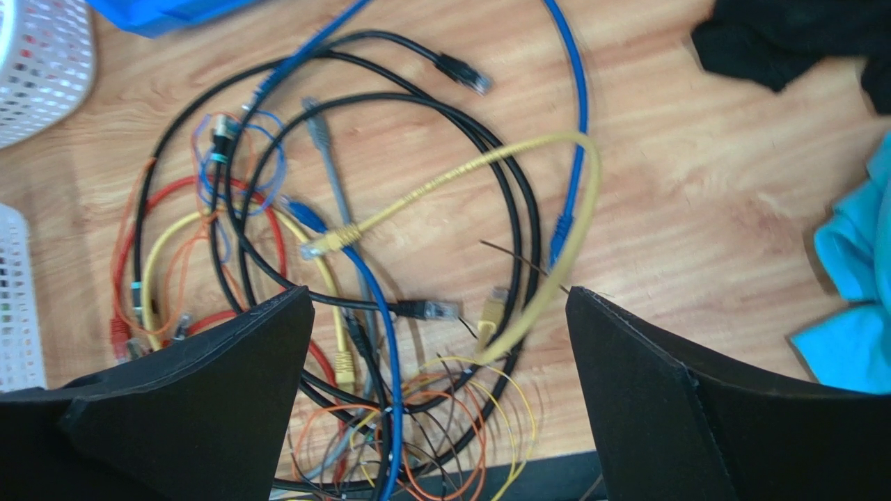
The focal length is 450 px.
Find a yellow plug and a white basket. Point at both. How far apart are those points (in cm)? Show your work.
Yellow plug: at (493, 307), depth ~ 30.9 cm
White basket: at (47, 65), depth ~ 37.4 cm
Gap in the image plane ~ 41.5 cm
Depth gap = 37.4 - 30.9 = 6.5 cm
Total distance = sqrt(gap in the image plane**2 + depth gap**2) = sqrt(41.5**2 + 6.5**2) = 42.0 cm
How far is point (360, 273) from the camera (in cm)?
33.4
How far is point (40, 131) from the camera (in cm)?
44.0
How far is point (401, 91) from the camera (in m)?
0.344
